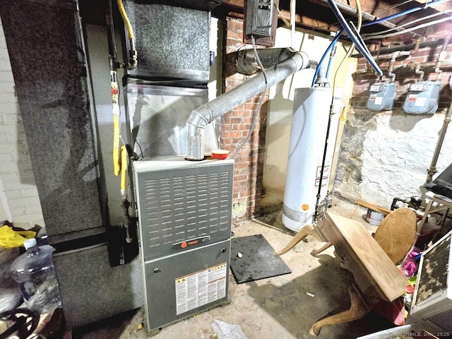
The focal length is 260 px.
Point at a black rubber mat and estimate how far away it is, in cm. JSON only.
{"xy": [255, 259], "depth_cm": 191.0}
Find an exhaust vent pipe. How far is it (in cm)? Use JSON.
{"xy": [236, 100], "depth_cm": 142.7}
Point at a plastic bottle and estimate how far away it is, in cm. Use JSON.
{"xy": [37, 277], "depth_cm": 154.2}
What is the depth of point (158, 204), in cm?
116.8
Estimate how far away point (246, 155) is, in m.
2.236
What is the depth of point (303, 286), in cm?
170.0
